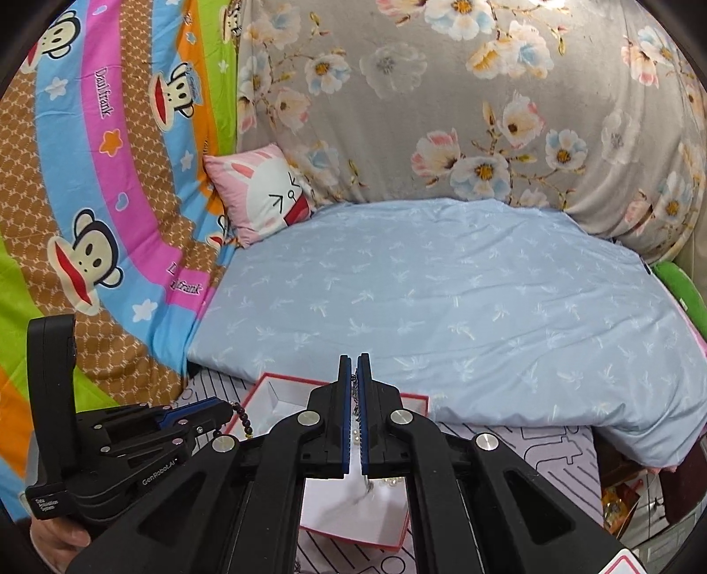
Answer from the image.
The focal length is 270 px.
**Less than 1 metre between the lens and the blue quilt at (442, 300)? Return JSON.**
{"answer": true}

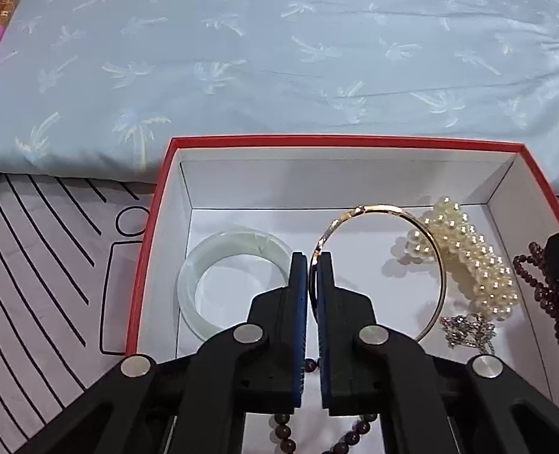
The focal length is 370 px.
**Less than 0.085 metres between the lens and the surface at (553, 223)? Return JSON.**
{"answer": false}

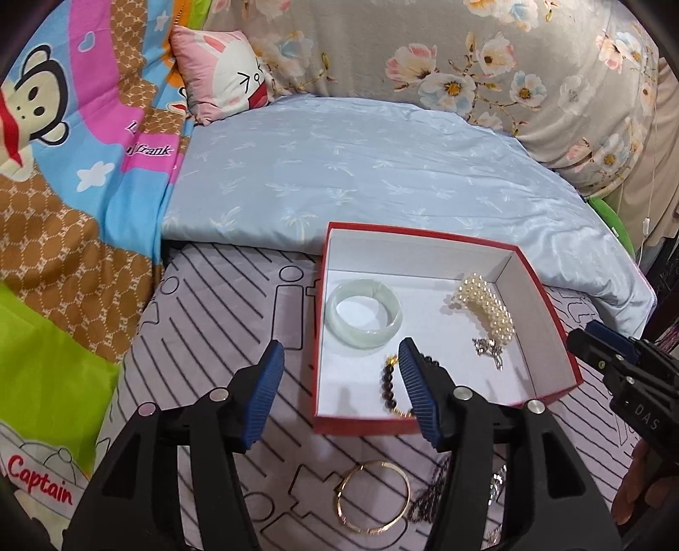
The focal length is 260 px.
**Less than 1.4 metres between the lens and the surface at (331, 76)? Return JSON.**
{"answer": true}

